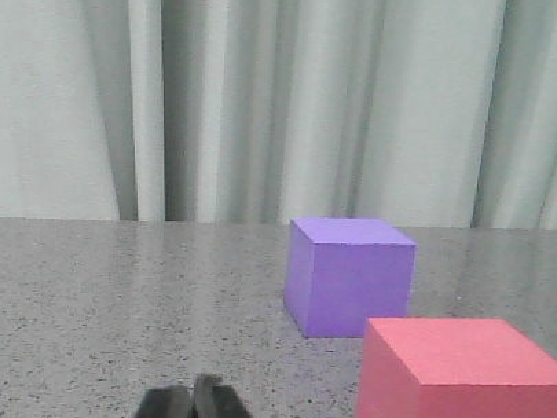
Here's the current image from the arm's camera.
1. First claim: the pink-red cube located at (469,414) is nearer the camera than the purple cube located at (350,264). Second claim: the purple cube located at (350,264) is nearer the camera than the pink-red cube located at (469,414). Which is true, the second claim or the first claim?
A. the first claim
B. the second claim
A
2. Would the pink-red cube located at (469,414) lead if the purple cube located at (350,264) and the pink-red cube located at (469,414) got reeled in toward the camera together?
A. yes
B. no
A
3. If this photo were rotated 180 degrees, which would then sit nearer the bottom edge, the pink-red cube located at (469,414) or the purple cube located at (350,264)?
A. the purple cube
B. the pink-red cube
A
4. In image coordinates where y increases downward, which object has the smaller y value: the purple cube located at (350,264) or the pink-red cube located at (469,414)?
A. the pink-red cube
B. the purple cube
B
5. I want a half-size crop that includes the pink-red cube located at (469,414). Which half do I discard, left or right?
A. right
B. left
B
